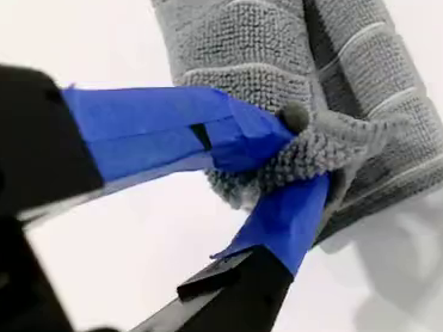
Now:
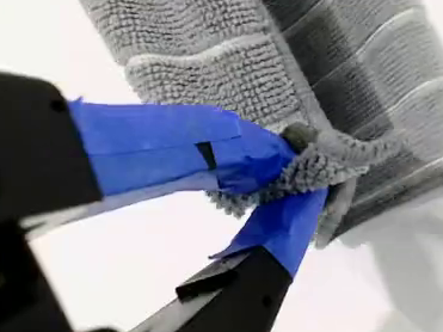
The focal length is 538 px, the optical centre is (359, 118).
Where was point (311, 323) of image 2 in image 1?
hidden
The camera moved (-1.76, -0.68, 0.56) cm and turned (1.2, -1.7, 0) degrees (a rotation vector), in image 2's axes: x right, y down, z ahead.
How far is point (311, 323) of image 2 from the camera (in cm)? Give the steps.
Same point in image 1: hidden, so can't triangulate
Estimated depth ≈ 20.5 cm
